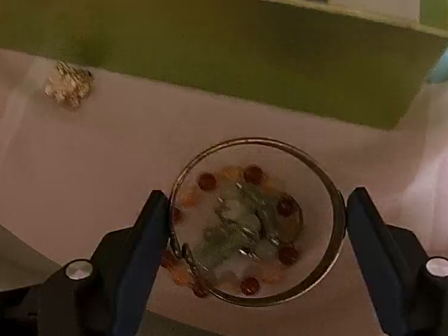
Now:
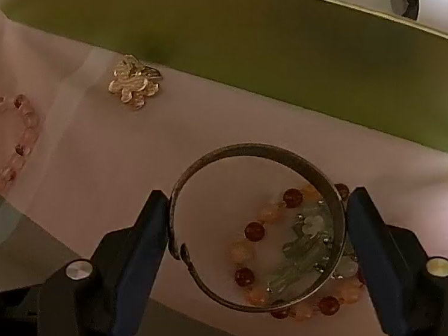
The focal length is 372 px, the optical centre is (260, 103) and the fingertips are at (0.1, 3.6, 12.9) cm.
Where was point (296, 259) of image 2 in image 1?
[218, 242]
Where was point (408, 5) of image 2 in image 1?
out of view
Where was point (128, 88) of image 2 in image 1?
[61, 90]
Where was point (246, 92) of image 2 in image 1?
[167, 84]
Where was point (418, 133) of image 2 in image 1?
[329, 108]
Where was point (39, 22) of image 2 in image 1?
out of view
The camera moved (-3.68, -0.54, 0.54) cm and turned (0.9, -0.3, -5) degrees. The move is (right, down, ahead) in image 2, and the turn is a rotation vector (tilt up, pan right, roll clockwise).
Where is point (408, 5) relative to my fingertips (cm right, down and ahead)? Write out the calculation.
Same point in image 1: out of view, so can't triangulate
Estimated depth ≈ 15.5 cm
Right of the camera ≈ 6.7 cm
Down from the camera ≈ -4.5 cm
From the fingertips = (right, down, depth) - fingertips = (6.7, -4.5, 15.5) - (0.1, 3.6, 12.9) = (6.6, -8.1, 2.6) cm
Would closing now pinch that exact spot? no
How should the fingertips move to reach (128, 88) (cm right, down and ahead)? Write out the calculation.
Same point in image 1: (61, 90)
Lens distortion: too large to triangulate
Estimated depth ≈ 16.2 cm
Right of the camera ≈ -6.0 cm
Down from the camera ≈ -0.7 cm
From the fingertips = (right, down, depth) - fingertips = (-6.0, -0.7, 16.2) - (0.1, 3.6, 12.9) = (-6.1, -4.3, 3.3) cm
Would closing now pinch that exact spot? no
